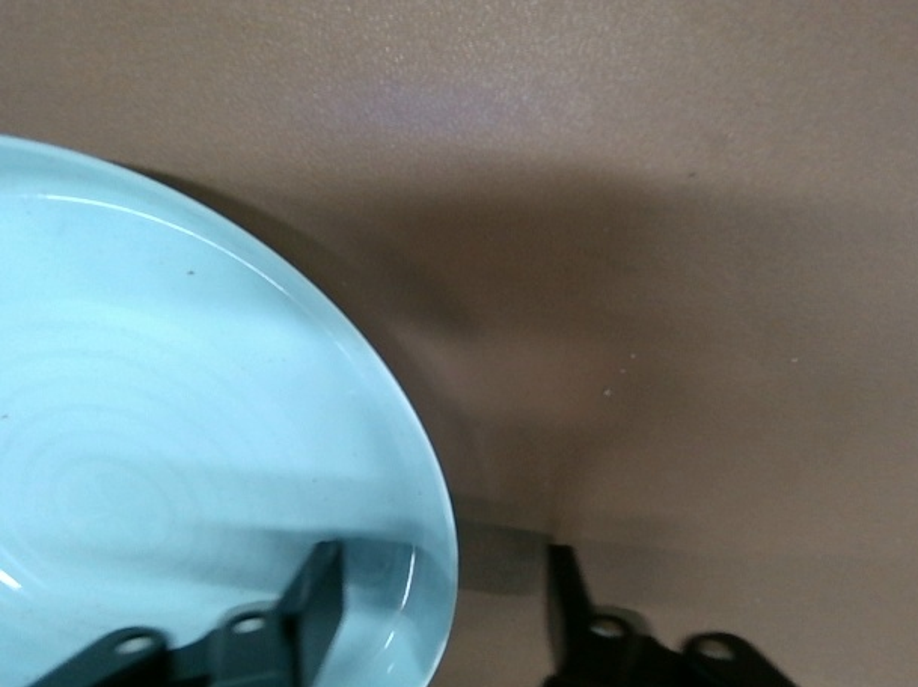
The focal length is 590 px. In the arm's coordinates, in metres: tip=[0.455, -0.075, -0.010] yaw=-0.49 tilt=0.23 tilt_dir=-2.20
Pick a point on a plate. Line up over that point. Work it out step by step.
Plate: at (166, 439)
Where the gripper would land: (447, 576)
Offset right in the picture ~ -0.070 m
Offset up in the picture ~ 0.044 m
Picture right, in the arm's axes = (cos(yaw), sin(yaw)) = (cos(-0.49), sin(-0.49)) = (0.882, -0.471)
Picture up, in the arm's axes = (-sin(yaw), cos(yaw)) = (0.471, 0.882)
Move = offset right * picture right + offset up * picture up = -0.070 * (0.882, -0.471) + 0.044 * (0.471, 0.882) = (-0.041, 0.072) m
New position = tip + move = (0.455, -0.075) + (-0.041, 0.072) = (0.414, -0.003) m
Distance to move = sqrt((-0.041)**2 + 0.072**2) = 0.083 m
Already lined up (within 0.02 m)? 0.083 >= 0.02, so no
